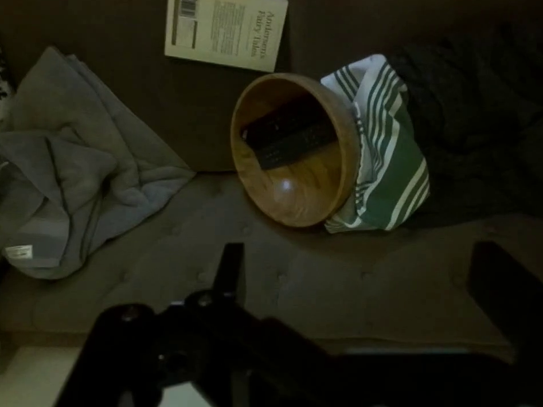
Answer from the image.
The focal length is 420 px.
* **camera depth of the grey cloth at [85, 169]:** 81.3 cm
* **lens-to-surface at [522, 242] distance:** 75.7 cm
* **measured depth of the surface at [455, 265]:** 75.4 cm
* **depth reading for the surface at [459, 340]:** 68.0 cm
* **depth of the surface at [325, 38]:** 72.4 cm
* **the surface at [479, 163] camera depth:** 73.6 cm
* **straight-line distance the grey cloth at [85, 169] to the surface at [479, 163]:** 72.8 cm
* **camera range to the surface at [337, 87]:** 73.5 cm
